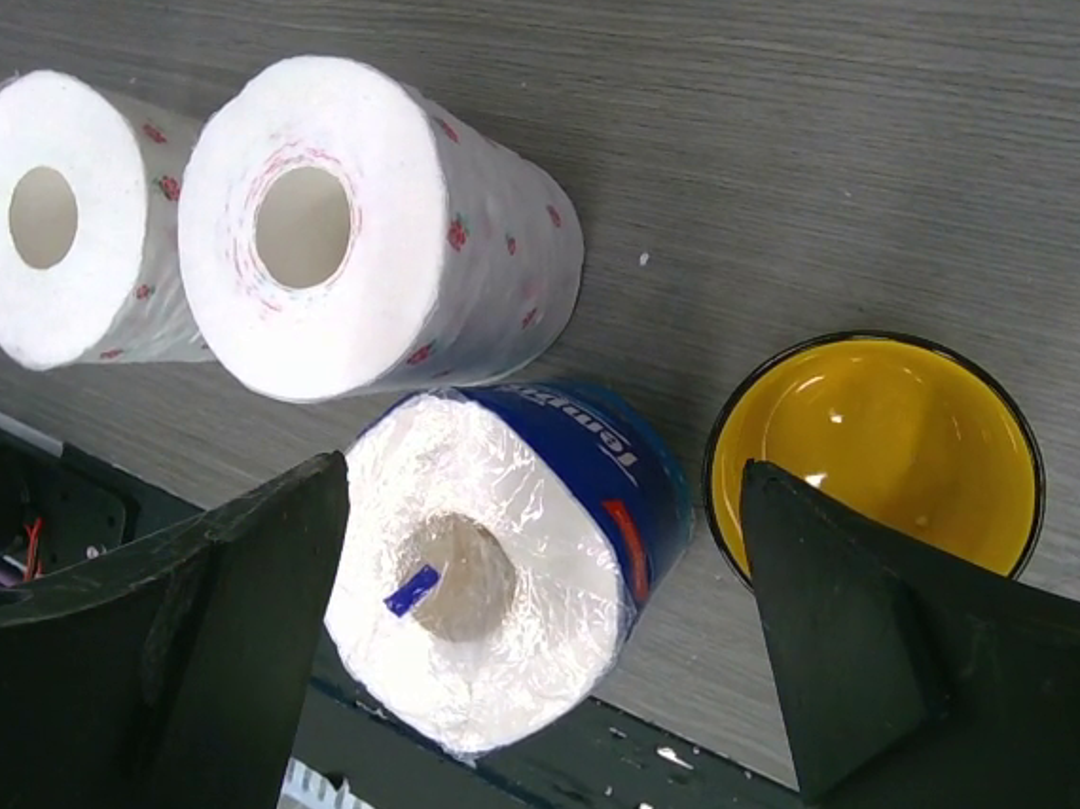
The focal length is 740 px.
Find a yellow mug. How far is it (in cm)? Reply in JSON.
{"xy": [872, 440], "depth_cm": 27.3}
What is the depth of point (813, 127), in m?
0.28
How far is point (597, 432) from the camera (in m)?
0.25
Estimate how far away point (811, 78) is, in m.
0.28
